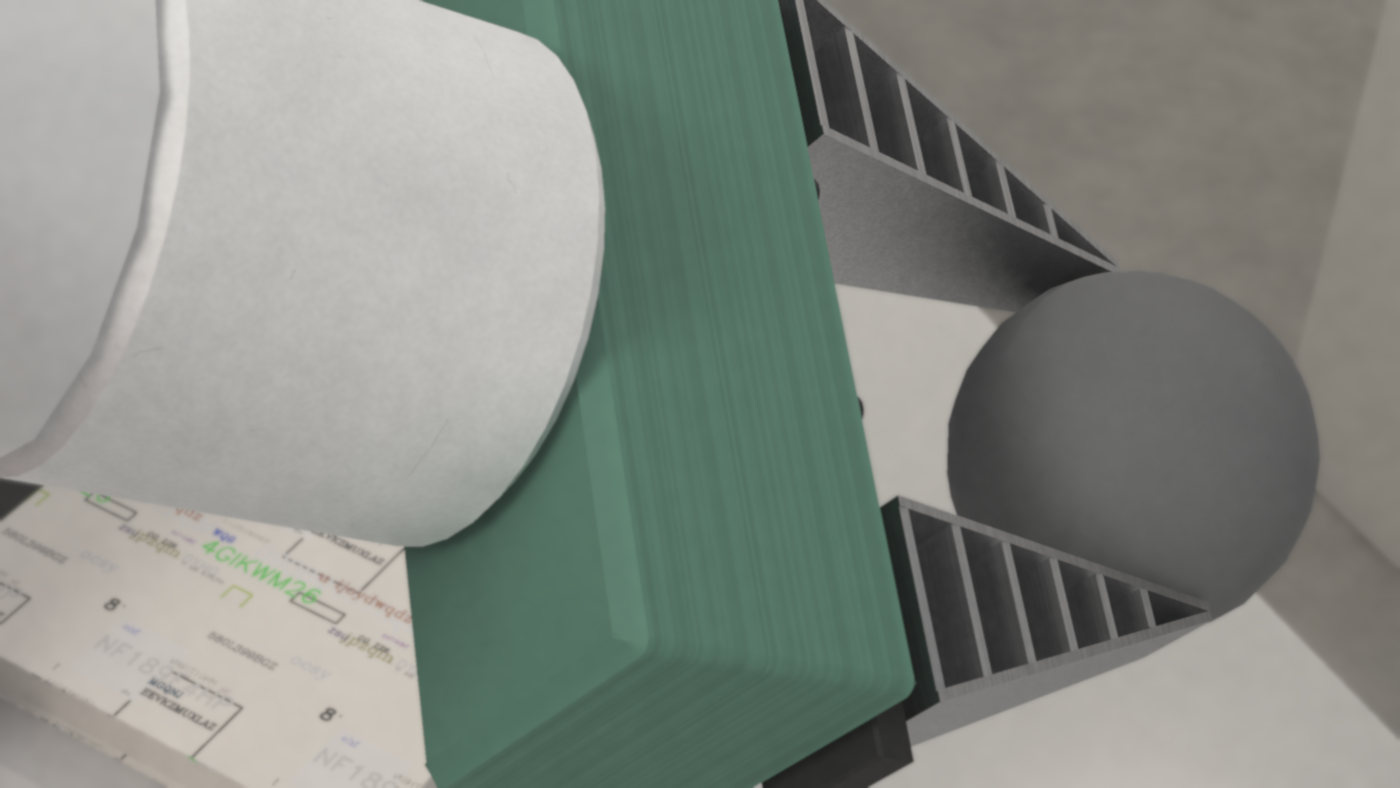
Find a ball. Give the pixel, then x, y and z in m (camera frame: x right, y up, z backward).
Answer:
(1140,434), at (0.063, -0.006, -0.370)

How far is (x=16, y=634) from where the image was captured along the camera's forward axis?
26.40 inches

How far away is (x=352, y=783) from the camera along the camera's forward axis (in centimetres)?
63.7

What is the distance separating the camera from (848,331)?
808 millimetres

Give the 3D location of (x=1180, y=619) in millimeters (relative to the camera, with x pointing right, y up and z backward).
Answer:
(69, -33, -371)

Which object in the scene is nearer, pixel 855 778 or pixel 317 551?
pixel 855 778

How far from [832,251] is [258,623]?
1.088 ft

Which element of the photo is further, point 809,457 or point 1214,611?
point 1214,611

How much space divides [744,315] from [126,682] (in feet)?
1.25

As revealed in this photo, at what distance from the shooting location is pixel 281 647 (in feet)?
2.20

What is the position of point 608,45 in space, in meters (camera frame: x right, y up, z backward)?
(-0.012, 0.045, -0.330)

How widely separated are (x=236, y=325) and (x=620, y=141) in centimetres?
6.7

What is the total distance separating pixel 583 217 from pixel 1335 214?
1739mm

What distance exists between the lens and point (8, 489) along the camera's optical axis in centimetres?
73.7

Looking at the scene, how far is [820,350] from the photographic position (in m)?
0.33

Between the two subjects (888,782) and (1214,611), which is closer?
(1214,611)

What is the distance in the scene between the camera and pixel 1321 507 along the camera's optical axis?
2074mm

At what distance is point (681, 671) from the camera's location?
0.958 ft
